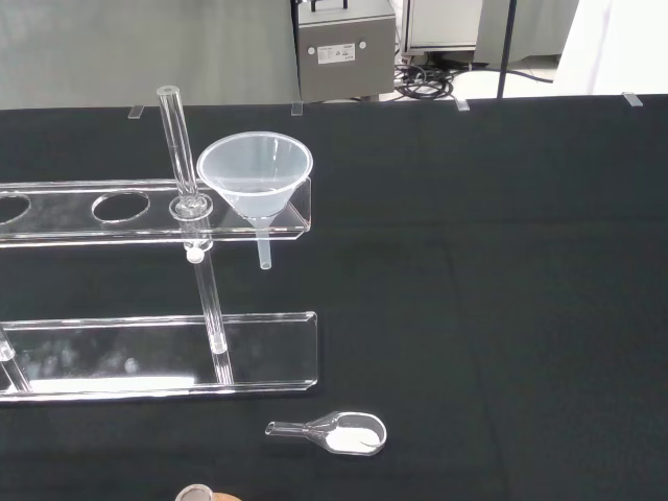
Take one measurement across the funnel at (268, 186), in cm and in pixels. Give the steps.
Actual size ≈ 7.3 cm
Endpoints: (234, 210), (312, 157)
Size in pixels = √((312 − 234)² + (210 − 157)²) = 94 px
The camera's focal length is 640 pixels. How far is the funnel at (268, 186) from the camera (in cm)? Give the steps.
Depth = focal length × actual size ÷ size in pixels = 640 × 7.3 ÷ 94 = 49.7 cm
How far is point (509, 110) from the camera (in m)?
1.039
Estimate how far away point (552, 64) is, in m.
2.729
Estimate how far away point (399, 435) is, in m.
0.573
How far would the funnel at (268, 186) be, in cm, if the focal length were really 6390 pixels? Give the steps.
Depth = focal length × actual size ÷ size in pixels = 6390 × 7.3 ÷ 94 = 496.2 cm
